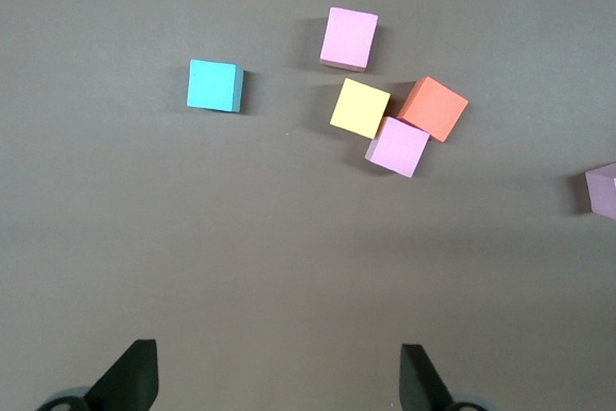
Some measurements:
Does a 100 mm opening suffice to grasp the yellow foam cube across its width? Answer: yes
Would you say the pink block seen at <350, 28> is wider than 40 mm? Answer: yes
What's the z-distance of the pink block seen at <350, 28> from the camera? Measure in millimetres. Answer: Approximately 514 mm.
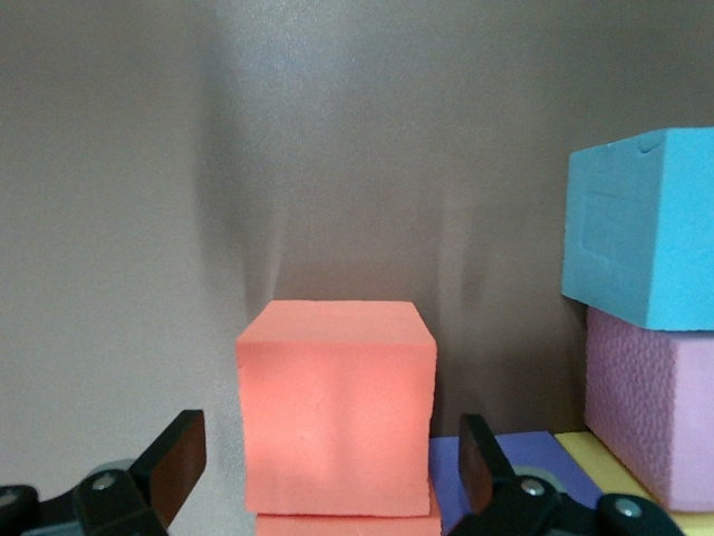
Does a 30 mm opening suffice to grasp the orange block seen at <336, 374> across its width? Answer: no
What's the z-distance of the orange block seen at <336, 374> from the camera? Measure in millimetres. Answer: Approximately 130 mm.
